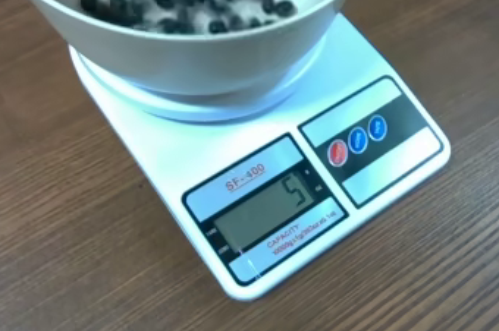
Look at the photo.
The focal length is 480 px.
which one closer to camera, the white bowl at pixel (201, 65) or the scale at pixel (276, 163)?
white bowl
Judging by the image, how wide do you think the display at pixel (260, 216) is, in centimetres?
1.9
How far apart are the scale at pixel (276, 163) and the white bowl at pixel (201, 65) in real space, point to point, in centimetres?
7.4
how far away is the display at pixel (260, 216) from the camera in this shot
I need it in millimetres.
239
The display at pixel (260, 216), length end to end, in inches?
2.0
